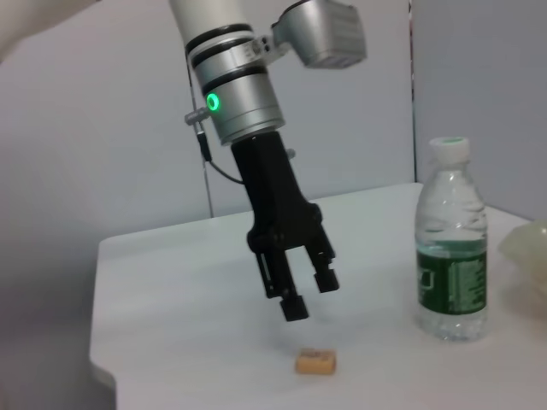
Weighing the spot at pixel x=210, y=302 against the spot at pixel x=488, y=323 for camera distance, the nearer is the spot at pixel x=488, y=323.
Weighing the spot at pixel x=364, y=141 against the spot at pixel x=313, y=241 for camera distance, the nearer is the spot at pixel x=313, y=241.
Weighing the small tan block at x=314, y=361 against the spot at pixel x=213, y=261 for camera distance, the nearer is the small tan block at x=314, y=361.
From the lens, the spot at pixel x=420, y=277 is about 0.466m away.
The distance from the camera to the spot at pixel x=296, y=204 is 0.426m.
